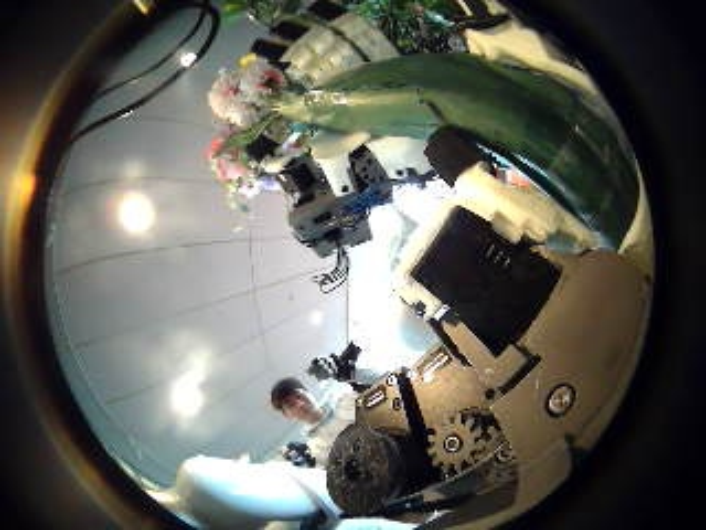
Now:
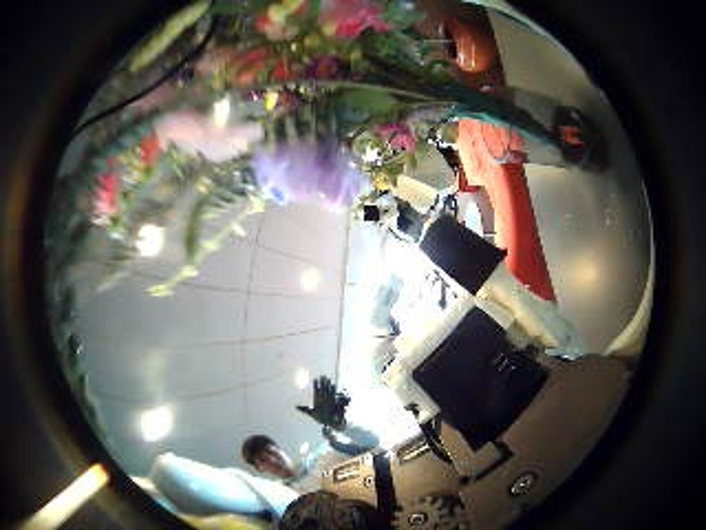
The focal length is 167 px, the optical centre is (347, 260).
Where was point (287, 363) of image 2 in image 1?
[301, 302]
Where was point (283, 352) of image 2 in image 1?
[296, 292]
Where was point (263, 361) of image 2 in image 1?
[278, 304]
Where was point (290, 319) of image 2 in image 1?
[298, 259]
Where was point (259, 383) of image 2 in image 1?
[277, 326]
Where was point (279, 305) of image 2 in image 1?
[285, 247]
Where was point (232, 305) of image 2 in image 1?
[238, 255]
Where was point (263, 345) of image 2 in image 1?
[276, 289]
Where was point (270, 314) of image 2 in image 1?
[277, 257]
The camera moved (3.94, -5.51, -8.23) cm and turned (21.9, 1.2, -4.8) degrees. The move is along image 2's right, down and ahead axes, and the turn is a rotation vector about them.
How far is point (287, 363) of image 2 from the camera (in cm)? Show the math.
Same point in image 1: (301, 302)
Lens distortion: too large to triangulate
Estimated depth ~ 220.1 cm
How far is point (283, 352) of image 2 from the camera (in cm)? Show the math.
Same point in image 1: (296, 292)
Lens distortion: too large to triangulate
Estimated depth ~ 215.8 cm
